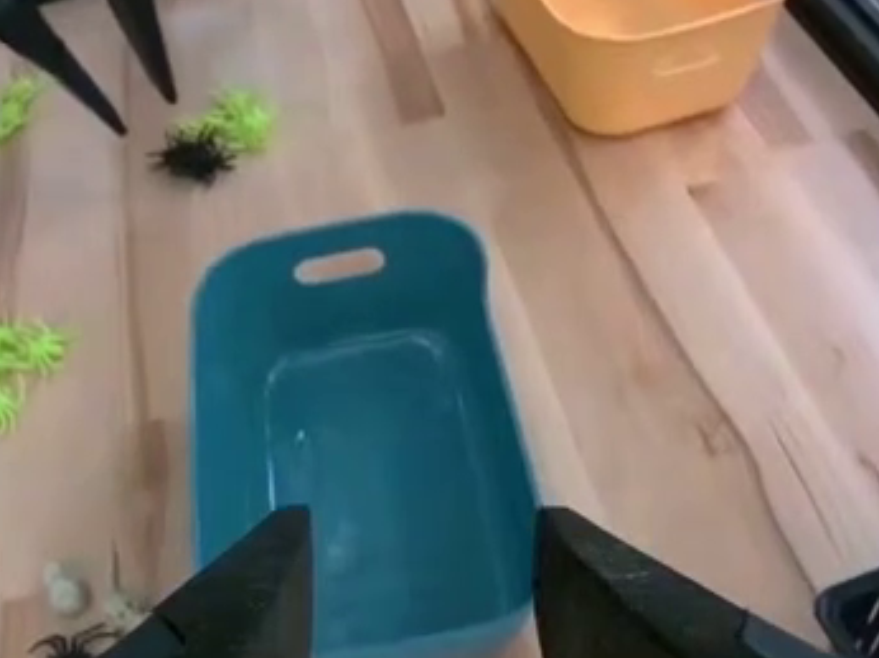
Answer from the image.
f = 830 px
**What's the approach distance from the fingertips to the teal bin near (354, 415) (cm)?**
~20.1 centimetres

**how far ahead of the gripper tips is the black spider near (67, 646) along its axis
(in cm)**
~14.3 centimetres

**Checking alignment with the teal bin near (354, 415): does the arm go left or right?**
Left

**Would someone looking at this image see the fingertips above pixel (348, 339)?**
No

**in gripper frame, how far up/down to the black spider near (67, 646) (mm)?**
Down: 121 millimetres

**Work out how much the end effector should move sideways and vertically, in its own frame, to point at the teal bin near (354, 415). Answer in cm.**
Left: 1.4 centimetres, down: 5.7 centimetres

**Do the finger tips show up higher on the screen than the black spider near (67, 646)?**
Yes

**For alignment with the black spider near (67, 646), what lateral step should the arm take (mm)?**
Left: 114 millimetres

